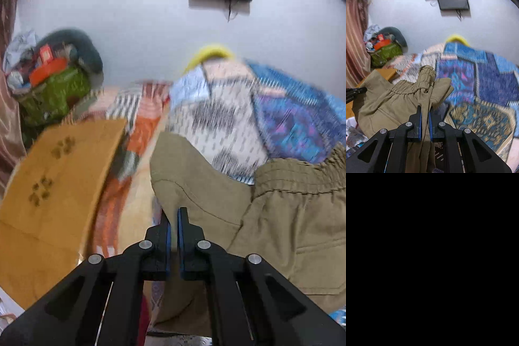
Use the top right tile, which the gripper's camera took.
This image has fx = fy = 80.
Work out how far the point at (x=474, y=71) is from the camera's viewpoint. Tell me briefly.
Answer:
About 35.6 centimeters.
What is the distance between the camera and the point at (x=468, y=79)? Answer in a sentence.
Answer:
The point at (x=468, y=79) sits about 33.7 centimeters away.
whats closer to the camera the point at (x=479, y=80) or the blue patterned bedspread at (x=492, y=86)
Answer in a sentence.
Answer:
Pretty sure it's the blue patterned bedspread at (x=492, y=86).
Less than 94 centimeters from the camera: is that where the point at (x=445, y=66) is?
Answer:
Yes
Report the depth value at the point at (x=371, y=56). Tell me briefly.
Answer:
Roughly 113.1 centimeters.
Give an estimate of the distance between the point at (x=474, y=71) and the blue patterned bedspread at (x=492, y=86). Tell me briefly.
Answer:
roughly 11.7 centimeters
